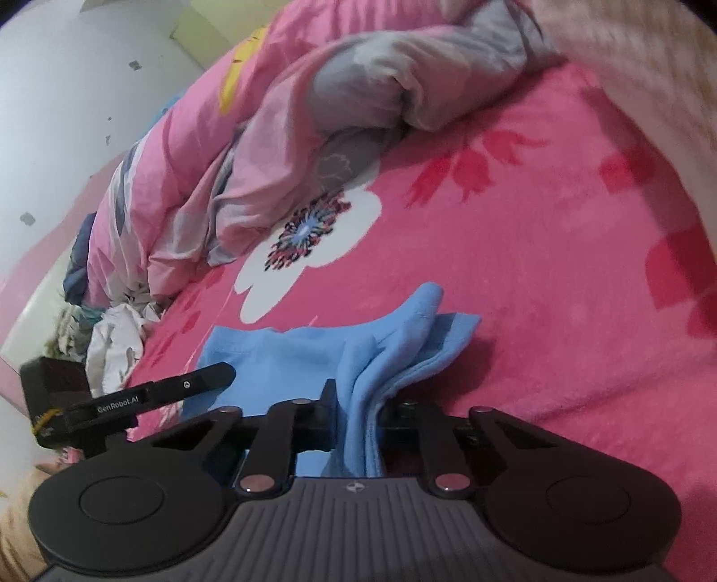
point (118, 268) z-depth ... 583 mm
nearer of point (186, 385) and point (527, 260) ... point (527, 260)
point (595, 252) camera depth ... 142 mm
estimated depth of point (347, 40) ... 257 mm
farther one between point (373, 74) and point (345, 371) ... point (373, 74)
range point (345, 371) to point (595, 252) ... 142 mm
